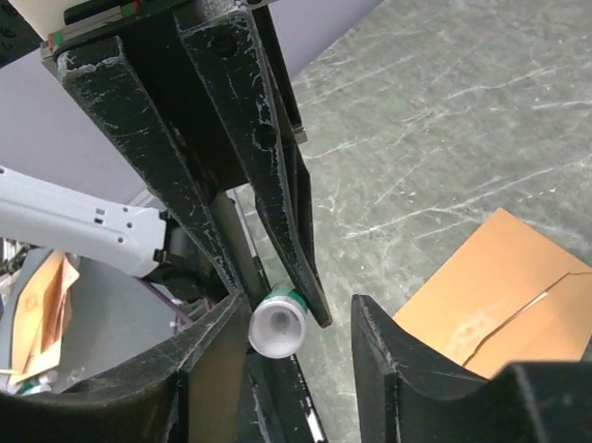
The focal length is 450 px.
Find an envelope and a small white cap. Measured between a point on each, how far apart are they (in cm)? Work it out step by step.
Envelope: pixel (506, 307), depth ~ 41.4 cm
Small white cap: pixel (278, 323), depth ~ 15.3 cm
Offset in the image plane ~ 19.0 cm
Depth offset = 41.4 - 15.3 = 26.1 cm
Total distance = sqrt(offset in the image plane**2 + depth offset**2) = sqrt(19.0**2 + 26.1**2) = 32.3 cm
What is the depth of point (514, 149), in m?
0.471
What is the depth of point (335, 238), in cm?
54.9
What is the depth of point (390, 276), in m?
0.493
